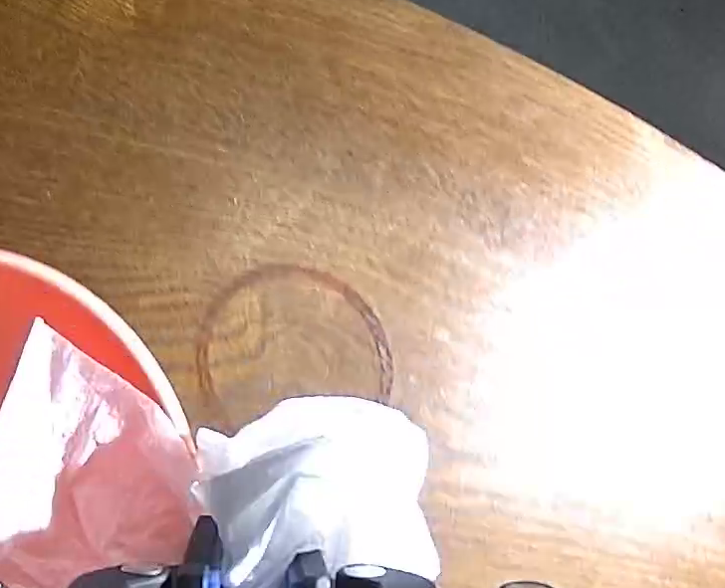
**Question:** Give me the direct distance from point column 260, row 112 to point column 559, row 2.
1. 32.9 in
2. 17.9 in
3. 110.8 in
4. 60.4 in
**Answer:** 4. 60.4 in

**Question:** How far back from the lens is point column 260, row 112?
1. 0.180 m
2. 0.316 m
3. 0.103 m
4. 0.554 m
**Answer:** 2. 0.316 m

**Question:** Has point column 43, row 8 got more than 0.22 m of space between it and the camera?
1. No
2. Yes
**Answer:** 2. Yes

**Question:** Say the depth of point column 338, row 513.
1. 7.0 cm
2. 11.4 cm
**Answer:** 2. 11.4 cm

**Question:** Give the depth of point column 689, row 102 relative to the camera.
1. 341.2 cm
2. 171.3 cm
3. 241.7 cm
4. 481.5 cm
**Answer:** 2. 171.3 cm

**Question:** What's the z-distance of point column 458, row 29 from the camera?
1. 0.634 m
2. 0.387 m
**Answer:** 2. 0.387 m

